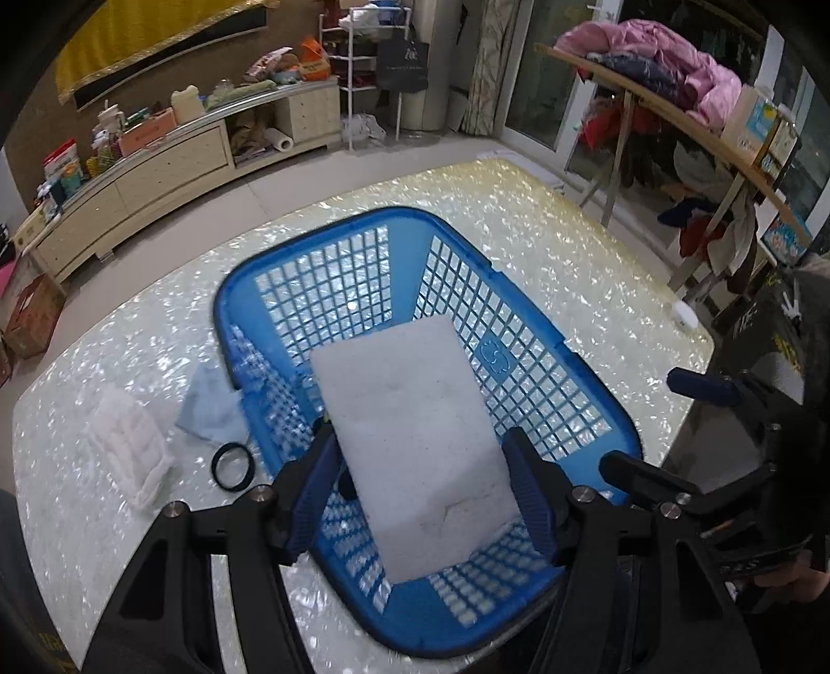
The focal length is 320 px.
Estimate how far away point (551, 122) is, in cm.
150.9
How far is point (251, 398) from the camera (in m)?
0.149
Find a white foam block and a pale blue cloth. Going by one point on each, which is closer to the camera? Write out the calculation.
White foam block: at (409, 435), depth ≈ 10.2 cm
Pale blue cloth: at (212, 405), depth ≈ 26.2 cm
Comparison: 10.2 < 26.2
Closer: white foam block
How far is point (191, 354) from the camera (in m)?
0.297
